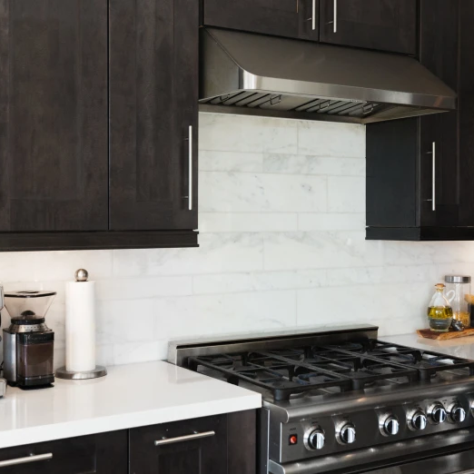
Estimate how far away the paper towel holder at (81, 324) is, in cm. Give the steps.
Endpoints: (81, 268), (81, 379)
True span ≈ 38.2 cm
Span in pixels = 379 - 268 = 111 px
Focal length ≈ 770 px
Distance from the camera = focal length * true span / span in pixels = 770 * 38.2 / 111 = 265.0 cm
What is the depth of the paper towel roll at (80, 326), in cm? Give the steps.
Endpoints: (81, 281), (81, 372)
True span ≈ 31.4 cm
Span in pixels = 372 - 281 = 91 px
Distance from the camera = focal length * true span / span in pixels = 770 * 31.4 / 91 = 265.7 cm
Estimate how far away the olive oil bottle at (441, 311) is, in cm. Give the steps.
Endpoints: (440, 283), (440, 332)
True span ≈ 22.9 cm
Span in pixels = 332 - 283 = 49 px
Distance from the camera = focal length * true span / span in pixels = 770 * 22.9 / 49 = 359.9 cm
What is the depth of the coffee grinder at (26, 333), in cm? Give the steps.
Endpoints: (29, 290), (28, 388)
True span ≈ 31.2 cm
Span in pixels = sqrt((29 - 28)^2 + (388 - 290)^2) = 98 px
Distance from the camera = focal length * true span / span in pixels = 770 * 31.2 / 98 = 245.1 cm
